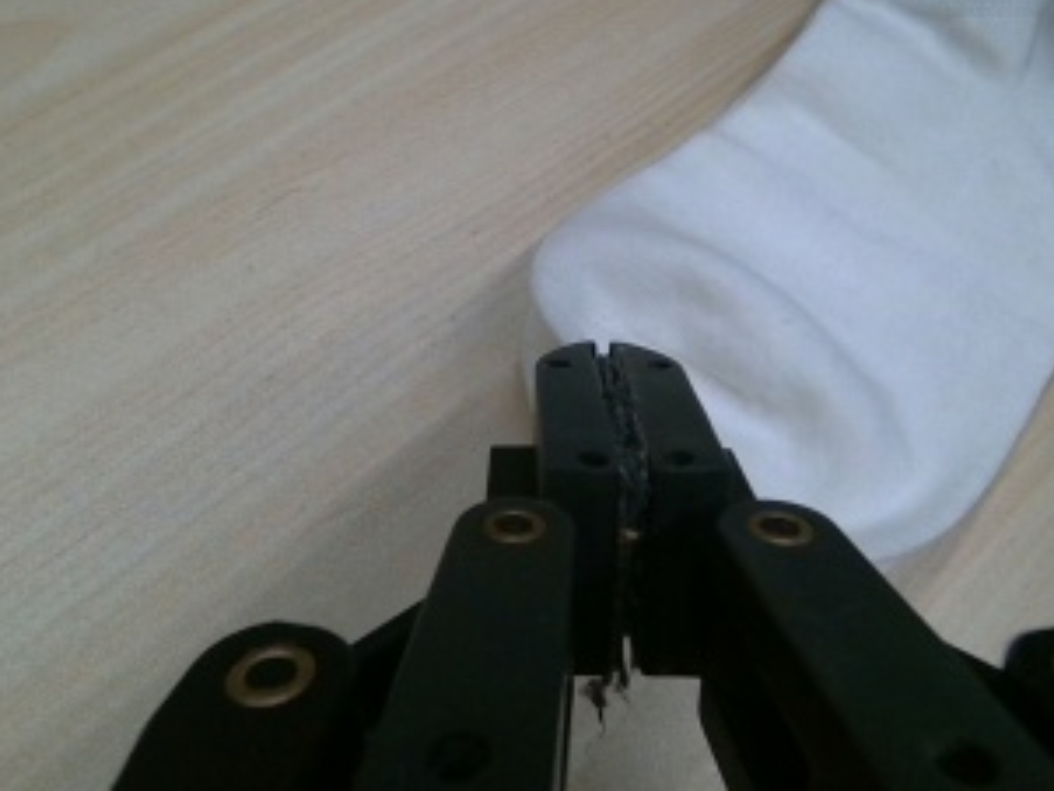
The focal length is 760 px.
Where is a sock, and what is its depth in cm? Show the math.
Position in the image: (863, 250)
Edge pixels: (745, 100), (1027, 416)
Size in the image = sqrt((1027 - 745)**2 + (416 - 100)**2) = 424 px
Real size ~ 8.4 cm
Distance from the camera = focal length * real size / size in the image = 760 * 8.4 / 424 = 15.1 cm
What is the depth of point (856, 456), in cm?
11.7
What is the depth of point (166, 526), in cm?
11.3
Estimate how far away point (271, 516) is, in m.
0.116
